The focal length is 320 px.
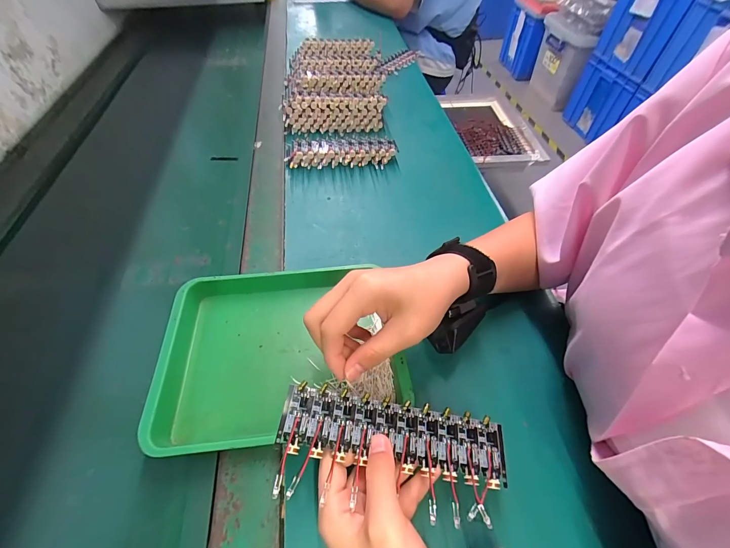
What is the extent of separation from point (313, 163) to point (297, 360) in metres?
0.316

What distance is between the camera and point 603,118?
5.610 feet

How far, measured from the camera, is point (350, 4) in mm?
1004

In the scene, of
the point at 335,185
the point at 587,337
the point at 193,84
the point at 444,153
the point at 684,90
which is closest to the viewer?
the point at 684,90

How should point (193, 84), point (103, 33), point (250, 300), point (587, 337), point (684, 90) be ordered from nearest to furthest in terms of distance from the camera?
point (684, 90)
point (587, 337)
point (250, 300)
point (193, 84)
point (103, 33)

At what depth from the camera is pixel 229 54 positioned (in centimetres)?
78.8

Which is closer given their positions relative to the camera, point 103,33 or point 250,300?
point 250,300

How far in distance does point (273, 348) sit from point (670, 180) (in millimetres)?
314

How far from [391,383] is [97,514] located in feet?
1.902

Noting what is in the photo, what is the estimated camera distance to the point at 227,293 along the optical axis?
0.339m

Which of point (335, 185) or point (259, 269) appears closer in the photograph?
point (259, 269)

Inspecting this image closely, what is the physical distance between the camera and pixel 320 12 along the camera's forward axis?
0.972 meters

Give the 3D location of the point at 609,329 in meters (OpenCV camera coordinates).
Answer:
(0.161, 0.037, 0.210)

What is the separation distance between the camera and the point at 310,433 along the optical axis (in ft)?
0.719

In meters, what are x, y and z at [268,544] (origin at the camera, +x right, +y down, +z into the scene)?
(-0.068, 0.189, 0.224)

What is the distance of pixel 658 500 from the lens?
0.574 feet

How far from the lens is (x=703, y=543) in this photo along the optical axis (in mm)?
159

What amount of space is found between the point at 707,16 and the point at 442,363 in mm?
1834

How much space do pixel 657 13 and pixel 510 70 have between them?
106.3 cm

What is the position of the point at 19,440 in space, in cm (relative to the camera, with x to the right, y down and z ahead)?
(-53.3, 25.7, 49.4)

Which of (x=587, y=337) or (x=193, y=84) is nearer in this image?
(x=587, y=337)

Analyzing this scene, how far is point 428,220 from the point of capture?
44.8cm

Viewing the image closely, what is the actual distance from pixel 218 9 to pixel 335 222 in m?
0.840
